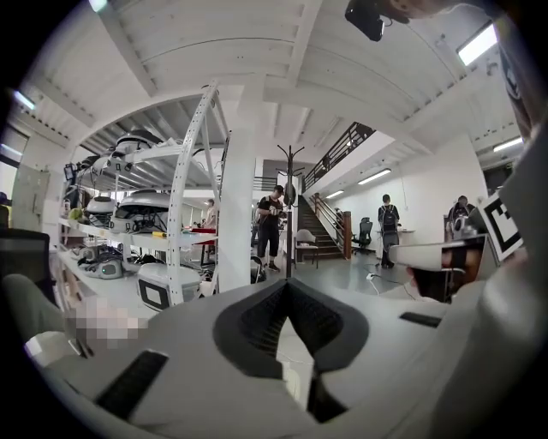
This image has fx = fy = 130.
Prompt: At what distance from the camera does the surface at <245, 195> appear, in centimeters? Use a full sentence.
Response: The z-distance from the camera to the surface at <245, 195> is 89 cm.

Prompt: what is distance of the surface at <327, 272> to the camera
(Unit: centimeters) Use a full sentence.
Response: The distance between the lens and the surface at <327, 272> is 202 cm.

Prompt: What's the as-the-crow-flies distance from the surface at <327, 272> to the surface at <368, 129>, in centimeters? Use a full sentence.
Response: In the real scene, the surface at <327, 272> and the surface at <368, 129> are separated by 339 cm, point to point.

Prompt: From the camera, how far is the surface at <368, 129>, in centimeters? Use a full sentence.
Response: Looking through the camera, the surface at <368, 129> is about 242 cm away.

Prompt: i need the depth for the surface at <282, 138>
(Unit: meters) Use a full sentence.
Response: The distance from the camera to the surface at <282, 138> is 5.67 m.

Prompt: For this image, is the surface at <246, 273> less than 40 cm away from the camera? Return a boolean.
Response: False

